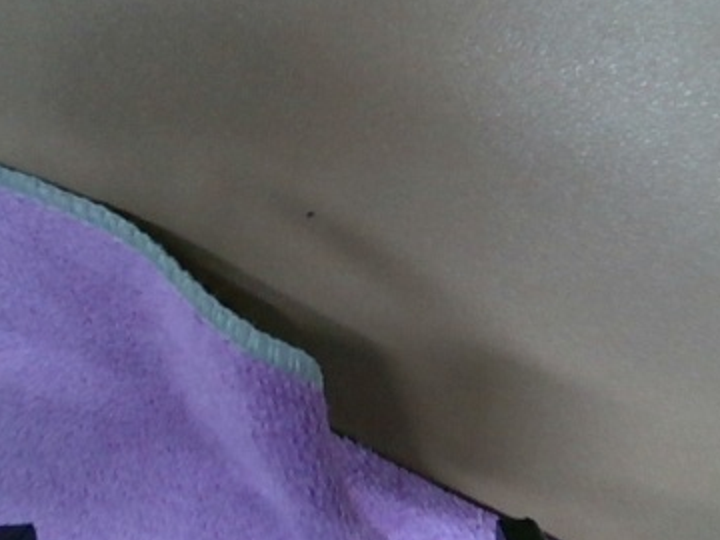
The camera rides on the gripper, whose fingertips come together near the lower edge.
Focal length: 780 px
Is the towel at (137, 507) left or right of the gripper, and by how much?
3.2 centimetres left
